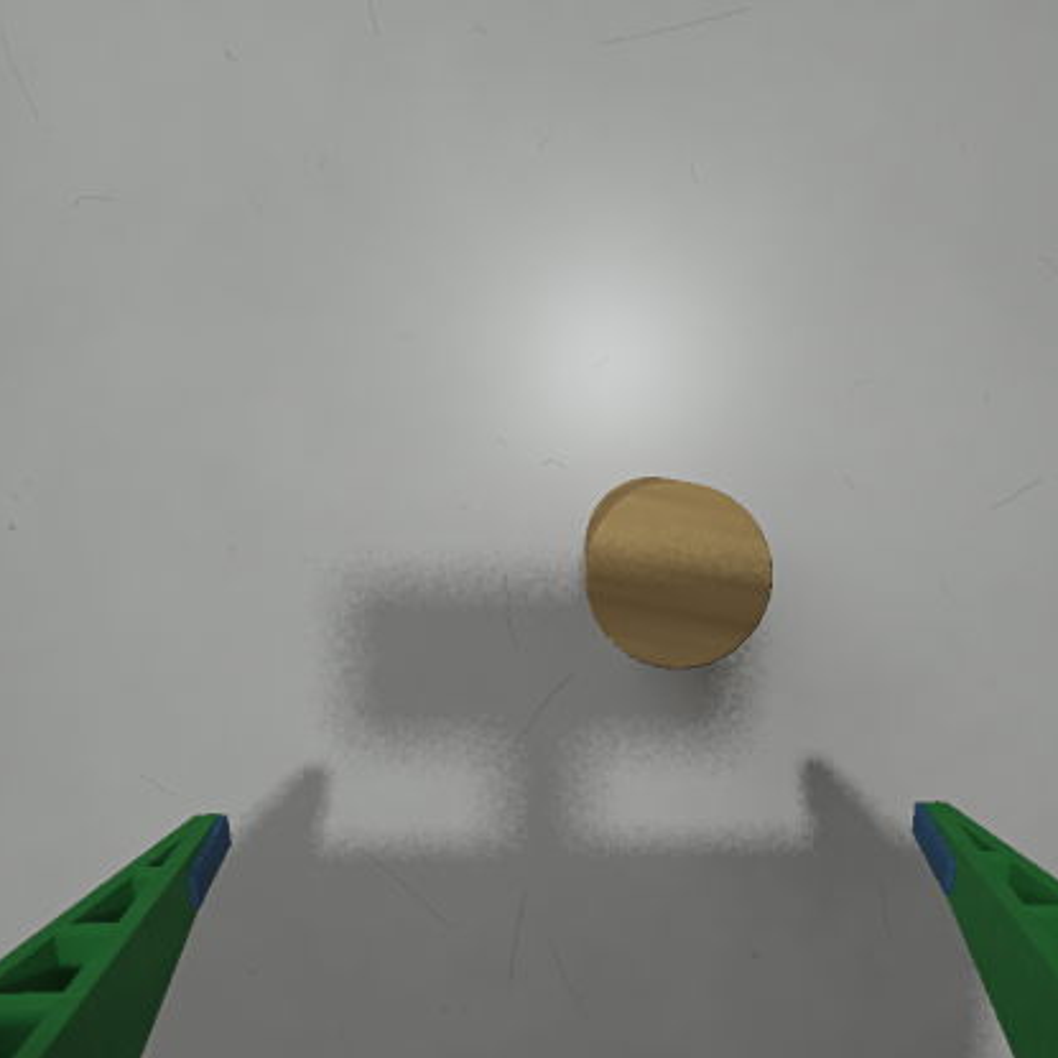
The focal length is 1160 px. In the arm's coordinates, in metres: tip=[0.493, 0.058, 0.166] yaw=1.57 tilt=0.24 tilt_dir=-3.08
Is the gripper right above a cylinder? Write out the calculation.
Cylinder: pixel (676, 572)
Where the gripper would land: (578, 682)
Gap right in the image ≈ 0.017 m
Gap up in the image ≈ 0.034 m
Image right, in the arm's axes = (cos(yaw), sin(yaw)) = (cos(1.57), sin(1.57)) = (0.001, 1.000)
Image up, in the arm's axes = (-sin(yaw), cos(yaw)) = (-1.000, 0.001)
Move = gap right × image right + gap up × image up = 0.017 × (0.001, 1.000) + 0.034 × (-1.000, 0.001) = (-0.034, 0.017) m
New position = tip + move = (0.493, 0.058) + (-0.034, 0.017) = (0.459, 0.075) m
Length of the move = √((-0.034)² + 0.017²) = 0.038 m
Lined up (within 0.02 m)? 0.038 ≥ 0.02, so no
